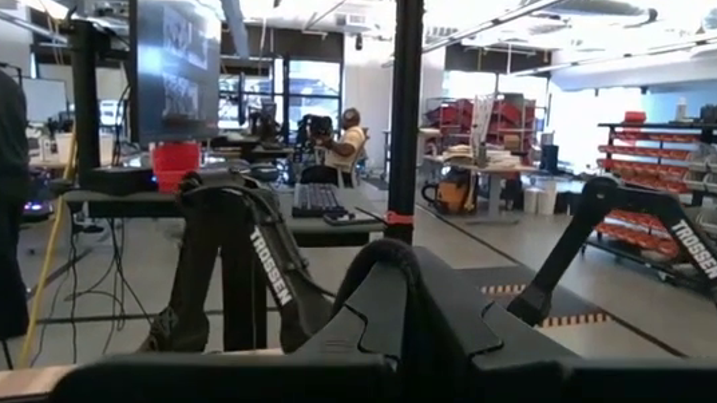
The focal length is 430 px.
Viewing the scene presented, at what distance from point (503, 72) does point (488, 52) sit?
30.4 centimetres

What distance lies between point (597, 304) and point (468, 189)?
2.106m

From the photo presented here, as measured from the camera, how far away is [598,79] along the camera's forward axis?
5.093 m

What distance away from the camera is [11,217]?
2.066 metres

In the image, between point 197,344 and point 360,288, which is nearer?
point 360,288

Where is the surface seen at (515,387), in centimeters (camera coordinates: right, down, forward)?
(1.7, 2.1, 4.8)

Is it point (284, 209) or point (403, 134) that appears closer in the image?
point (403, 134)

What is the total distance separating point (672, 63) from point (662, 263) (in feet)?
9.560

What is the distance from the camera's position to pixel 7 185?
2.014 meters

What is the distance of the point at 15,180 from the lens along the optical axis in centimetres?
203.2

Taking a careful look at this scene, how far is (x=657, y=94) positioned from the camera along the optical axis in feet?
16.162

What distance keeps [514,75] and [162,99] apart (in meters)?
4.875

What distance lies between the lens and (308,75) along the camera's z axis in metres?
5.072

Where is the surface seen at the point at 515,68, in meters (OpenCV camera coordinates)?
(1.917, -1.616, 5.186)

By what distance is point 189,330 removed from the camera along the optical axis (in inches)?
25.76

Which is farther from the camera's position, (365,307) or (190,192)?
(190,192)

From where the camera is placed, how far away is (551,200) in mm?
4986

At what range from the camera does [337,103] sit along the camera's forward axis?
201.14 inches

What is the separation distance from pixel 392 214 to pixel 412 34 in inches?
11.21

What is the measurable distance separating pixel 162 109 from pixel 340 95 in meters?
4.186

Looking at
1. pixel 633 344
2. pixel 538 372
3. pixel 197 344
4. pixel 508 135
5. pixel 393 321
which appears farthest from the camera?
pixel 508 135

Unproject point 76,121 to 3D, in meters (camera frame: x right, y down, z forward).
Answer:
(-0.656, -0.187, 1.018)

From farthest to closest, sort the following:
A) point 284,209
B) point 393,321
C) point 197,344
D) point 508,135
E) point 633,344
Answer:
point 508,135
point 633,344
point 284,209
point 197,344
point 393,321
